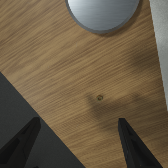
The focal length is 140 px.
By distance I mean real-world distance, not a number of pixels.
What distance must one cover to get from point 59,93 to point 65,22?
0.118 metres

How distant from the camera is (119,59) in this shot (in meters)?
0.217

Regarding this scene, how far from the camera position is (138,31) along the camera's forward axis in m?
0.197

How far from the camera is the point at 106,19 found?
162 mm

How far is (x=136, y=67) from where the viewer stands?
22.0 centimetres

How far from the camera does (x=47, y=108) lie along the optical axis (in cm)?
27.0

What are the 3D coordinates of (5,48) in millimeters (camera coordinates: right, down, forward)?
(-123, -56, 224)

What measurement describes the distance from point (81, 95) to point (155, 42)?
14.3cm

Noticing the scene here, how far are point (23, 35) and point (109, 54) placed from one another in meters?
0.132

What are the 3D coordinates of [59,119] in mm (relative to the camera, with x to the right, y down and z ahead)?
(-48, 70, 280)

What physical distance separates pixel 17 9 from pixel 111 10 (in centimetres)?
13.2

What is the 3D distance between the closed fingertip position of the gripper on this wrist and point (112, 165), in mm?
267

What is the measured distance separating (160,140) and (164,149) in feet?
0.099

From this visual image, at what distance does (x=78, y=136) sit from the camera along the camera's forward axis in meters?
0.296

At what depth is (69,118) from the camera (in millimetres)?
277

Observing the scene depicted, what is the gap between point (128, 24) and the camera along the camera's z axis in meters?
0.194

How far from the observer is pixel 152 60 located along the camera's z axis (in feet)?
0.700

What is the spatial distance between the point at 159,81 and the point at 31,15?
0.723 feet

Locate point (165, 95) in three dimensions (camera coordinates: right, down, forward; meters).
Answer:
(0.140, 0.021, 0.237)
